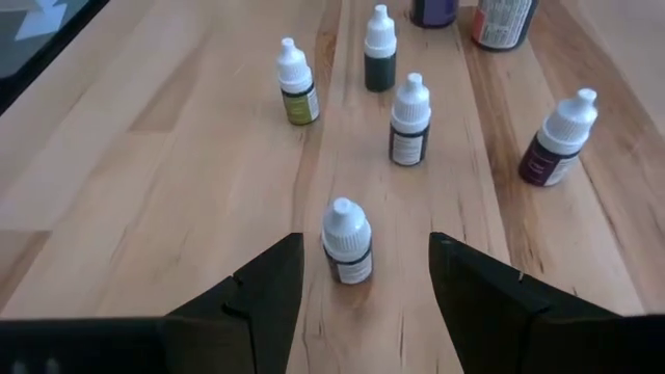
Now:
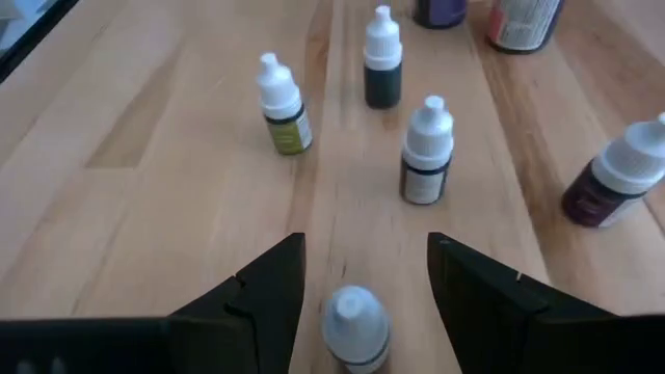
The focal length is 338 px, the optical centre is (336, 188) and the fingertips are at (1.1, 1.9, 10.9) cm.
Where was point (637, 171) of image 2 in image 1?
[567, 135]
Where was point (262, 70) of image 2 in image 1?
[281, 51]
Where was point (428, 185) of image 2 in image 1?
[410, 148]
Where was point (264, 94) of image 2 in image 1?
[282, 71]
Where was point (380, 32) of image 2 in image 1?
[379, 26]
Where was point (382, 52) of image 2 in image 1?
[380, 43]
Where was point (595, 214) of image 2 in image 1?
[541, 174]
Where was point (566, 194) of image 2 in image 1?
[522, 160]
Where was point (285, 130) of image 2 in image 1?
[297, 103]
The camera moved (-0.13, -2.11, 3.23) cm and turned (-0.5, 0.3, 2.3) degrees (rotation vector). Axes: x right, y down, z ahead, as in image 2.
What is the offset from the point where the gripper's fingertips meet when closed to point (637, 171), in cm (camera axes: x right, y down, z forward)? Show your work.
In image 1: (567, 135)
Lens distortion: small
Without the rotation = (567, 135) rotated by (0.5, -0.3, -2.3) degrees = (562, 123)
Shift in x = 562 - 637 = -75 px
Pixels from centre = 562 - 336 = 226 px
Depth = (focal length * move right - pixels from centre * move ahead) / shift = (338 * (-0.13) - 226 * 3.23) / (-75) = (-43.94 - 729.98) / (-75) = -773.92 / (-75) = 10.3 cm
Right of the camera = (x - centre x) * depth / focal length = (637 - 336) * 10.3 / 338 = 9.2 cm
Down from the camera = (y - centre y) * depth / focal length = (171 - 188) * 10.3 / 338 = -0.5 cm
Offset = (right, down, depth) - fingertips = (9.2, -0.5, 10.3) - (1.1, 1.9, 10.9) = (8.1, -2.4, -0.6) cm
Would the fingertips close on that exact spot? no
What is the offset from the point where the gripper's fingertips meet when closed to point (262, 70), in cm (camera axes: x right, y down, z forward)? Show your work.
In image 1: (281, 51)
Lens distortion: small
Without the rotation = (281, 51) rotated by (0.5, -0.3, -2.3) degrees = (273, 50)
Shift in y = 50 - 70 = -20 px
Pixels from centre = 50 - 188 = -138 px
Depth = (focal length * move down - pixels from centre * move ahead) / shift = (338 * (-2.11) - (-138) * 3.23) / (-20) = (-713.18 - (-445.74)) / (-20) = -267.44 / (-20) = 13.4 cm
Right of the camera = (x - centre x) * depth / focal length = (262 - 336) * 13.4 / 338 = -2.9 cm
Down from the camera = (y - centre y) * depth / focal length = (70 - 188) * 13.4 / 338 = -4.7 cm
Offset = (right, down, depth) - fingertips = (-2.9, -4.7, 13.4) - (1.1, 1.9, 10.9) = (-4.0, -6.6, 2.5) cm
Would the fingertips close on that exact spot? no
